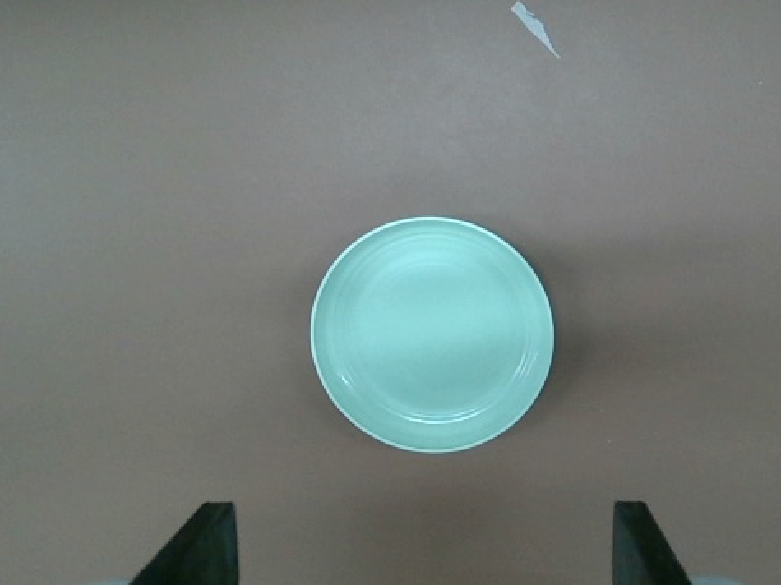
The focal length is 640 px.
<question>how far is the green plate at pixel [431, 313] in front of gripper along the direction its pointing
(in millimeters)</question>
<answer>The green plate at pixel [431, 313]: 370 mm.</answer>
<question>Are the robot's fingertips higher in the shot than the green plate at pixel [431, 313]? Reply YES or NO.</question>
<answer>NO.</answer>
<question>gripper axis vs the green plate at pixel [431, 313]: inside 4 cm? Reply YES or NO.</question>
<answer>YES</answer>
